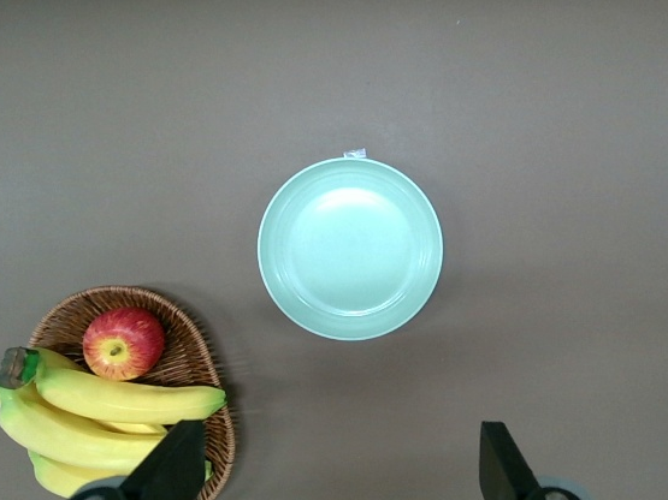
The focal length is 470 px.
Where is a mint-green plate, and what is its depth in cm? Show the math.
Pixel: (352, 251)
Edges: (284, 184), (415, 314)
Span in pixels = sqrt((415 - 284)^2 + (314 - 184)^2) = 185 px
Actual span ≈ 19.7 cm
Depth = focal length * actual span / span in pixels = 470 * 19.7 / 185 = 50.0 cm
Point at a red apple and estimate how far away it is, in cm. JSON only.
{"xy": [122, 343], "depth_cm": 46.2}
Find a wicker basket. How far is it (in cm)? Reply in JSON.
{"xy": [130, 296], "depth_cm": 49.8}
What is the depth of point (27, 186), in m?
0.514
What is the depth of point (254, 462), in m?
0.550
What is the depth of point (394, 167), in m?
0.513
